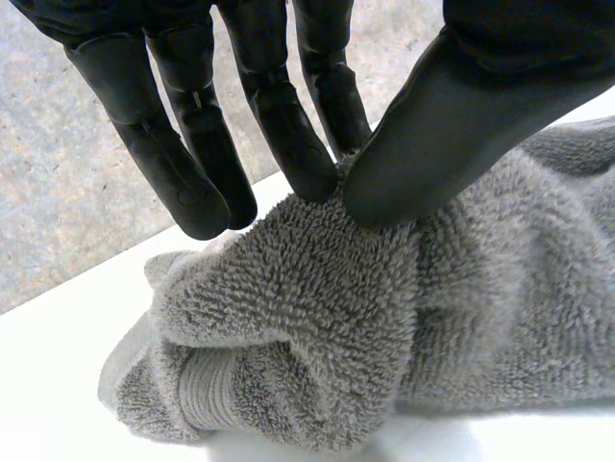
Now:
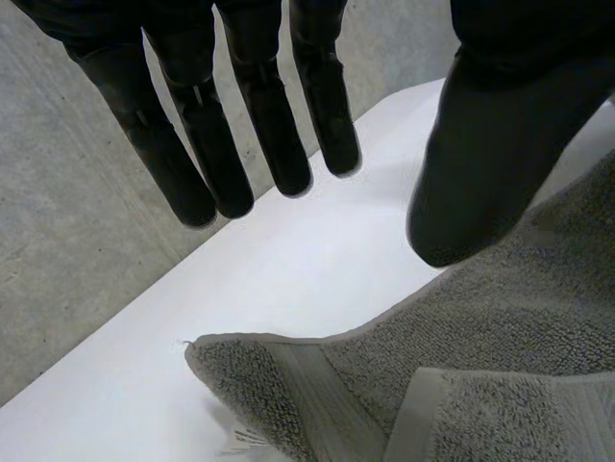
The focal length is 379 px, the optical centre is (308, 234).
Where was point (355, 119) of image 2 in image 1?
hidden
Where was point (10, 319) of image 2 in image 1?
[111, 198]
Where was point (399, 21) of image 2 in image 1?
out of view
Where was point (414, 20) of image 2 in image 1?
out of view
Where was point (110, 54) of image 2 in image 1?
on the gripper
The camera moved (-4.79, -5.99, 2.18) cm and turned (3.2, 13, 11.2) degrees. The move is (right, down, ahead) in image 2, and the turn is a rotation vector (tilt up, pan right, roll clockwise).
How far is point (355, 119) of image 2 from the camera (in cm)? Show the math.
In image 1: hidden, so can't triangulate
Depth by eye ≈ 85.6 cm
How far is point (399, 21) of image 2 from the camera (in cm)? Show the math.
In image 1: out of view, so can't triangulate
Depth by eye ≈ 94.5 cm
